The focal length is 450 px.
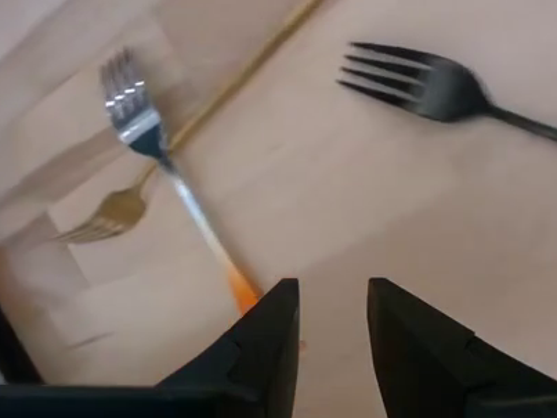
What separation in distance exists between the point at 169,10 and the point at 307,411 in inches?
8.16

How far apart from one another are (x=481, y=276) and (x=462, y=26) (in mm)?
107

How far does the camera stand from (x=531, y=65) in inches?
7.17

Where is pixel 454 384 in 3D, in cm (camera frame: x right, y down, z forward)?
(2.4, 2.4, 6.0)

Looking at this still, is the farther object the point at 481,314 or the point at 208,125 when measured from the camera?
the point at 208,125

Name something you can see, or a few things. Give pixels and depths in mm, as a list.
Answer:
- black fork [536,128]: 183 mm
- gold fork [246,72]: 210 mm
- orange handle [172,173]: 225 mm

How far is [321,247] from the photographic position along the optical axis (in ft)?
0.693

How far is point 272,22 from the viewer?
0.674ft

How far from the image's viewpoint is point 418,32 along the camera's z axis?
191 millimetres

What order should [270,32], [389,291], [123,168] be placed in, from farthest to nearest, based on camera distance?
[123,168]
[270,32]
[389,291]

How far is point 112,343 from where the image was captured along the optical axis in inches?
9.59

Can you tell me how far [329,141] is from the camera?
8.07 inches

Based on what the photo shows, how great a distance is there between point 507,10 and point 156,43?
158mm

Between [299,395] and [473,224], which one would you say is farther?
[299,395]

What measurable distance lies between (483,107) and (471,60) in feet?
0.069

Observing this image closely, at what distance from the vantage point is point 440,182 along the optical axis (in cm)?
19.5

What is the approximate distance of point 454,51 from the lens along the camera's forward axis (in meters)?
0.189

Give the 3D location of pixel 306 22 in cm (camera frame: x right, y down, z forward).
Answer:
(1.3, -8.3, 20.2)
